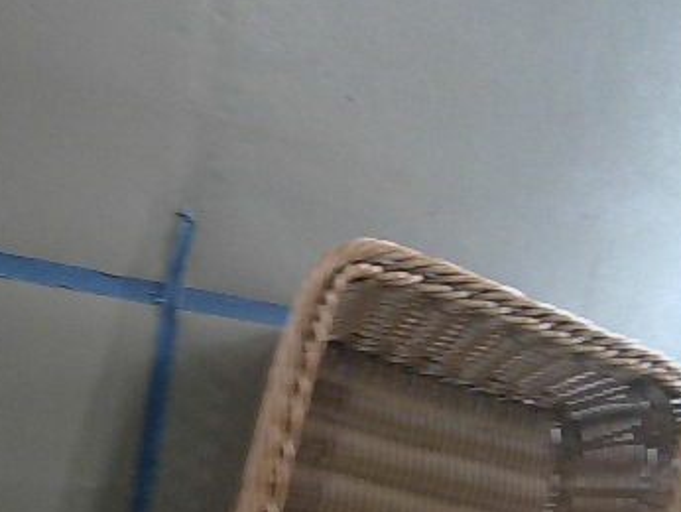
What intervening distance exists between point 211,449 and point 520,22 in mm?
352

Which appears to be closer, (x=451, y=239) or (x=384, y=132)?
(x=384, y=132)

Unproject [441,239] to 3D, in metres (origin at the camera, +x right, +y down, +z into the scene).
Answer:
(0.060, -0.010, 0.552)

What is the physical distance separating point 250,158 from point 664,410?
0.243 metres

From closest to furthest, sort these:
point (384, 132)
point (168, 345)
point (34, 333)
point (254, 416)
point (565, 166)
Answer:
point (34, 333) < point (168, 345) < point (254, 416) < point (384, 132) < point (565, 166)

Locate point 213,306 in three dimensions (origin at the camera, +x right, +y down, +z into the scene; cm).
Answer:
(-6.0, 2.4, 43.2)

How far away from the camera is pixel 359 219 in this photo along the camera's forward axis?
1.656 ft

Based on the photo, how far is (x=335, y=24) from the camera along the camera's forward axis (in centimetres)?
49.9

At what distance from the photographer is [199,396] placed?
421 mm

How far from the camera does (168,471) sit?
1.340 ft

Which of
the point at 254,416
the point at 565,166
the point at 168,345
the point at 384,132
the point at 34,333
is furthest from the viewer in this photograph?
the point at 565,166

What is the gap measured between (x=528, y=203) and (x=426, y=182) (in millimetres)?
95

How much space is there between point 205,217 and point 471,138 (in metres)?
0.205

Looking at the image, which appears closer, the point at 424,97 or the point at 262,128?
the point at 262,128

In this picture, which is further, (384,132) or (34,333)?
(384,132)

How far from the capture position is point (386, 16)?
1.724ft

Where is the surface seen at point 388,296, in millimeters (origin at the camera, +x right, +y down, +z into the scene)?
(21, 18, 403)

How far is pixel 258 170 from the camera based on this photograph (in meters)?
0.459

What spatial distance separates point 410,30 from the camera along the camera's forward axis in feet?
1.764

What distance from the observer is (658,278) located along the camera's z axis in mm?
616

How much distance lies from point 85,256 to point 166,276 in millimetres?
41

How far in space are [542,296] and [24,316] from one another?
341 mm

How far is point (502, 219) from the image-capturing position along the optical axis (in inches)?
23.35
